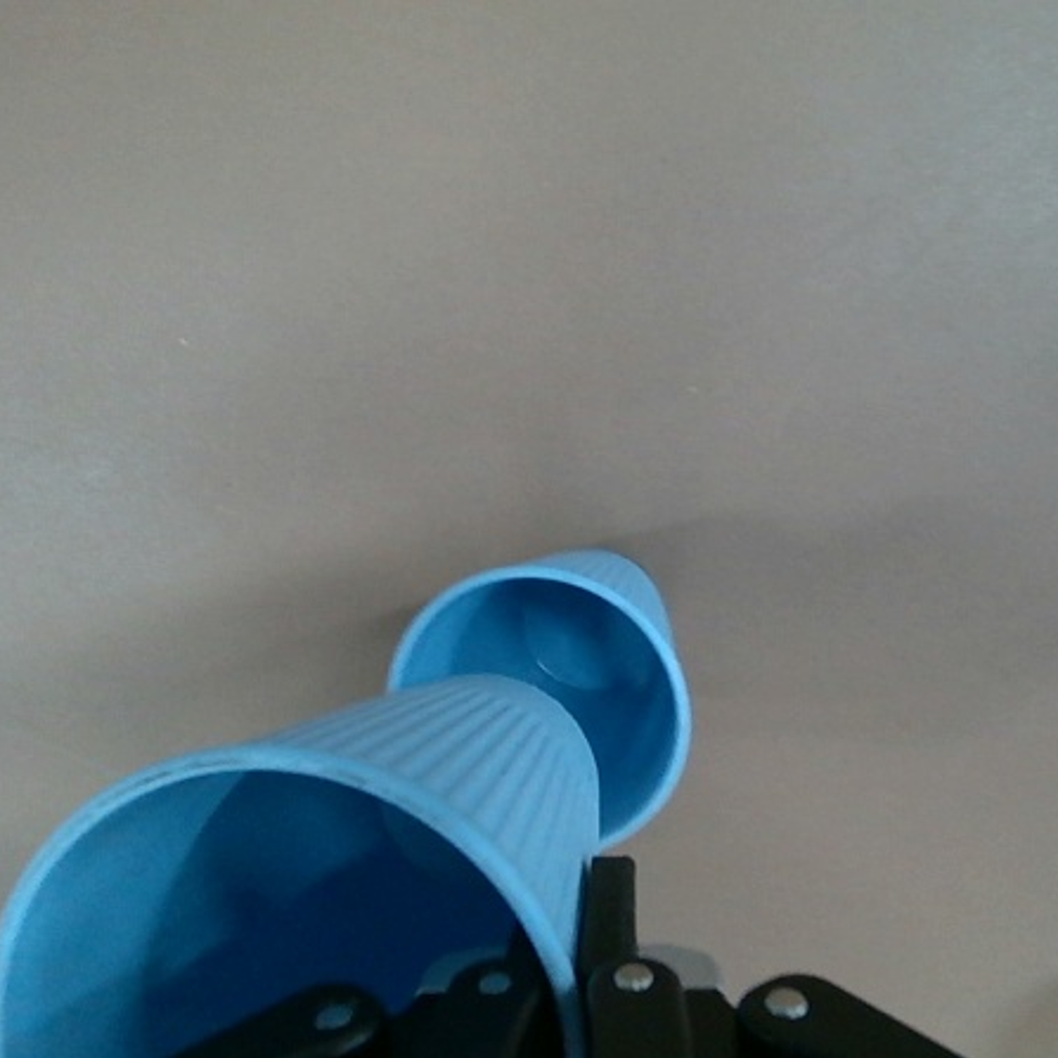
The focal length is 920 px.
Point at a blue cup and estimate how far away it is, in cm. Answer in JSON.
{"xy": [363, 846], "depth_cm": 20.0}
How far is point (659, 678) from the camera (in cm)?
32.2
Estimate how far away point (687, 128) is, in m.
0.306
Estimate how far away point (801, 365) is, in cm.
32.0
